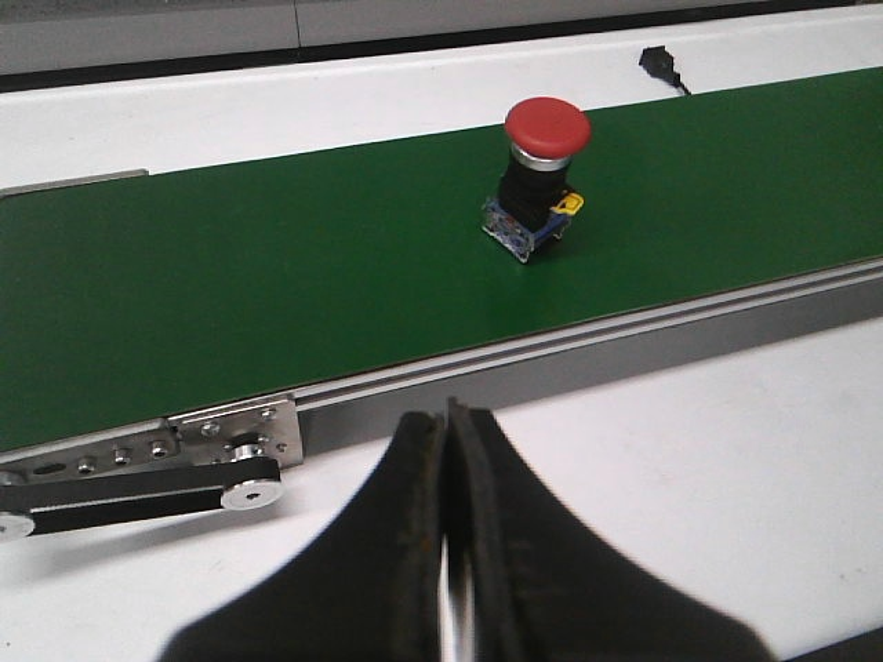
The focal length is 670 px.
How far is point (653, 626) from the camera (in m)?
0.060
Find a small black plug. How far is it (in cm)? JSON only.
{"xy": [657, 61], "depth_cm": 56.3}
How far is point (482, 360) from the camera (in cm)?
32.1
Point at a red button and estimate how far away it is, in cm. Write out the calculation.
Location: (544, 124)
Endpoints: (505, 127), (589, 127)
Size in pixels = 589 - 505 = 84 px
Physical size ~ 3.5 cm
Depth = focal length * physical size / size in pixels = 670 * 3.5 / 84 = 27.9 cm
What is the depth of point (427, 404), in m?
0.373
